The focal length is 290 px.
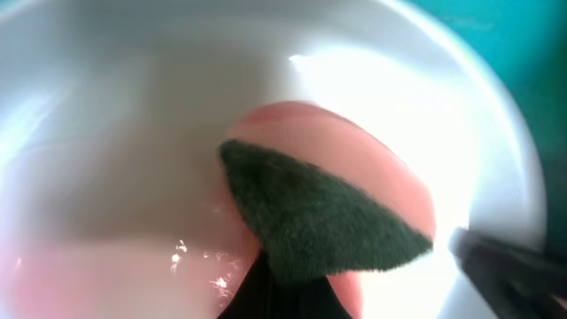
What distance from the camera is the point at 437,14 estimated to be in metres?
0.083

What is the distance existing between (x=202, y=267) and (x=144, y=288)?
0.021 metres

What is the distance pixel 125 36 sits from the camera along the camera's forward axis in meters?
0.072

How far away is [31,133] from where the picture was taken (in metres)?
0.075

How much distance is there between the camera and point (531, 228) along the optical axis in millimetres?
111

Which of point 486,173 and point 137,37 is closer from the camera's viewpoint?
point 137,37

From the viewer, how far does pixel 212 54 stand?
0.247 ft

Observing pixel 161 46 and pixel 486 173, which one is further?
pixel 486 173

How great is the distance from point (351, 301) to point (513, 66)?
0.317 ft

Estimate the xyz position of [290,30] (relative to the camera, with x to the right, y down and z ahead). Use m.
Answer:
(0.001, -0.034, 0.074)

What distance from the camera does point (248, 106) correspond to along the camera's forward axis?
0.082 metres

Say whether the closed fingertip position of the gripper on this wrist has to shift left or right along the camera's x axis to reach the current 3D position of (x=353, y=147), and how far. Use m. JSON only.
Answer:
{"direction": "right", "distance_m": 0.022}

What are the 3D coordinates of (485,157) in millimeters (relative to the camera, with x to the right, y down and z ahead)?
(67, -1, 95)

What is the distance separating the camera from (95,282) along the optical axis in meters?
0.092

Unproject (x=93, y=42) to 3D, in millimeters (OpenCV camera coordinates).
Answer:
(-49, -30, 72)

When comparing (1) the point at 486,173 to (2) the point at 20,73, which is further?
(1) the point at 486,173

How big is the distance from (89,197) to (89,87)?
32mm

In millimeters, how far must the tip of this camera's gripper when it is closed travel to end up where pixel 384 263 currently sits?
37

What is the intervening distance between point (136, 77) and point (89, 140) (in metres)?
0.023

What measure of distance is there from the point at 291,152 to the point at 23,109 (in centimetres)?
7.0

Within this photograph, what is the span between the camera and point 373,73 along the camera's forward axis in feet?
0.265

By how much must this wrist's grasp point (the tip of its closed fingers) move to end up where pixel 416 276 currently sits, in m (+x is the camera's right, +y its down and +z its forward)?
(0.051, 0.010, 0.013)

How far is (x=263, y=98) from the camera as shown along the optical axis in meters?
0.081

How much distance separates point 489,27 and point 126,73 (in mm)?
105

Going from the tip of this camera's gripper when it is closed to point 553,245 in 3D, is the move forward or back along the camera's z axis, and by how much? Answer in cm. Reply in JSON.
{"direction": "forward", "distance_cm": 1.8}
